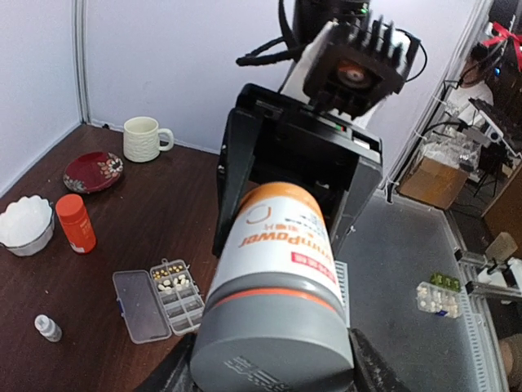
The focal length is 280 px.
Question: Quick check: fingertips to the orange bottle, along the approach axis, how far? Answer in cm. No need to be exact. Digits only.
Answer: 27

Question: What's the left-right separation from the fingertips to the orange bottle? Answer in cm. No need to be exact. Digits only. Count right as positive.
Answer: -32

